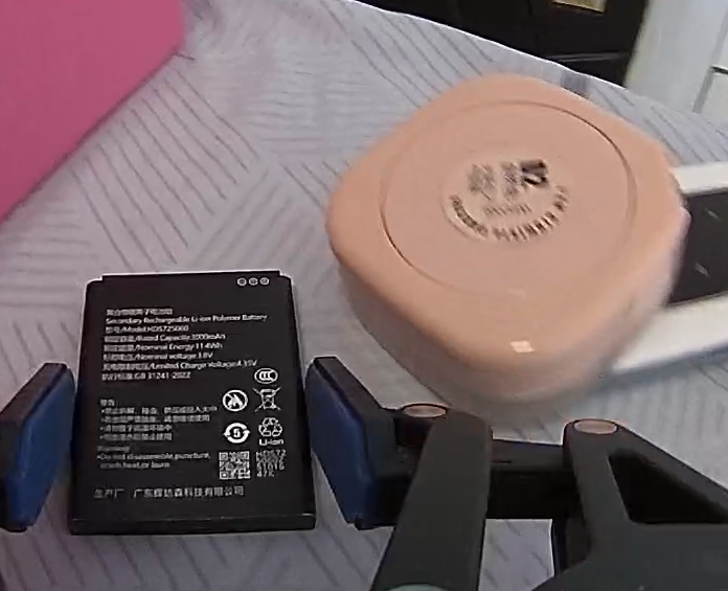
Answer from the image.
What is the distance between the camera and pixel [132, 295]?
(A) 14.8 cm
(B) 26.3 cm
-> (A) 14.8 cm
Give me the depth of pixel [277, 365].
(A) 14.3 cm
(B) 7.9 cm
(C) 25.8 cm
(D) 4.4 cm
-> (A) 14.3 cm
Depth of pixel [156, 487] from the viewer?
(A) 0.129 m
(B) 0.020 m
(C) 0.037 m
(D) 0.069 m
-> (A) 0.129 m
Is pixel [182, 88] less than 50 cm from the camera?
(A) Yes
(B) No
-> (A) Yes
